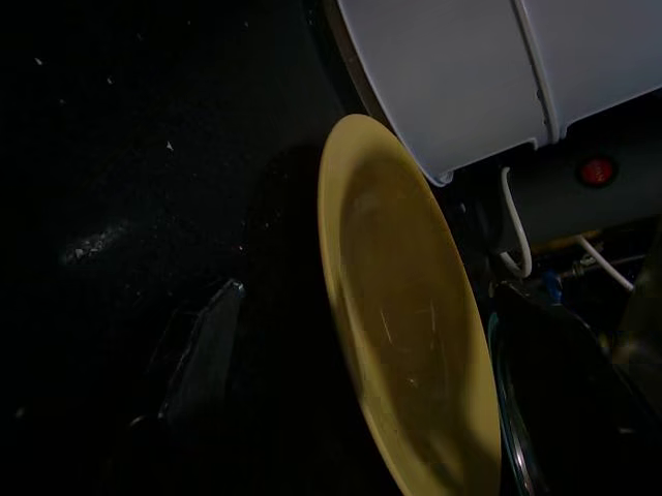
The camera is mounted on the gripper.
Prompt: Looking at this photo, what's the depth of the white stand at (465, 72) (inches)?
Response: 10.7 in

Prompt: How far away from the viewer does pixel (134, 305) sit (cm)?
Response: 9.7 cm

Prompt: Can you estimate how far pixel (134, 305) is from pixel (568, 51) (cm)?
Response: 27.7 cm

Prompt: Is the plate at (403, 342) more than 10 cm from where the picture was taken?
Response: yes

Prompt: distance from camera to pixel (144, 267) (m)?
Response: 0.102 m

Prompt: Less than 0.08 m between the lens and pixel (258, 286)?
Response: no

